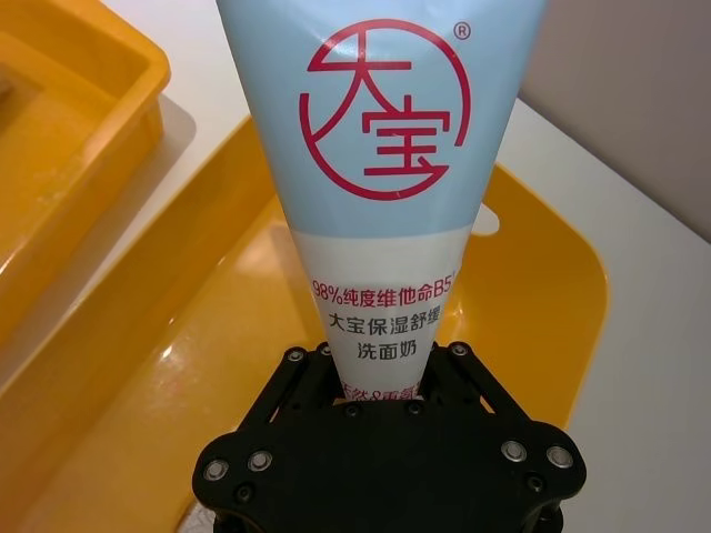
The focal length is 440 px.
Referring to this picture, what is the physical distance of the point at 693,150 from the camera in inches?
13.88

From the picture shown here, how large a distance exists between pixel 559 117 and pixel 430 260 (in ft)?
1.186

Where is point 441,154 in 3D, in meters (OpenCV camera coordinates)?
(0.017, -0.022, 0.088)

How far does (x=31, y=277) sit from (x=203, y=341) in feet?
0.303

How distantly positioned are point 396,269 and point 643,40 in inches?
12.77

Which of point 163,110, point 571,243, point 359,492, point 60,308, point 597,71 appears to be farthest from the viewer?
point 597,71

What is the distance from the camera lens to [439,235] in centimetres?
10.0

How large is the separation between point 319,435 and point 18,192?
0.811 ft

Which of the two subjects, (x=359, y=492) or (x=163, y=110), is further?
(x=163, y=110)

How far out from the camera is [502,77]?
84mm

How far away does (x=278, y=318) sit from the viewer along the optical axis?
273 millimetres

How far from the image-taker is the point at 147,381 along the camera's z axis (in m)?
0.246

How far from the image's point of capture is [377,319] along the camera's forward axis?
0.112m

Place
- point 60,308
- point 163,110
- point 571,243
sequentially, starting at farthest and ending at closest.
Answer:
point 163,110, point 60,308, point 571,243

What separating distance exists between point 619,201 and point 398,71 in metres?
0.370

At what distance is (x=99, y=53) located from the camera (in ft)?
0.755

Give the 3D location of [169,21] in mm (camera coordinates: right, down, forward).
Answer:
(-126, -163, 289)

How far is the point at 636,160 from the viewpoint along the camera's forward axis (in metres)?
0.389

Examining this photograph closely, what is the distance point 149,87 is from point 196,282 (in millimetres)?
105

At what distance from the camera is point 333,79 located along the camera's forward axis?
0.078 metres

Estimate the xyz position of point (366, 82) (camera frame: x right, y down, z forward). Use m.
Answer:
(0.002, -0.033, 0.078)

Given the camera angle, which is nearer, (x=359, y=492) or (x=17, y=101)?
(x=359, y=492)
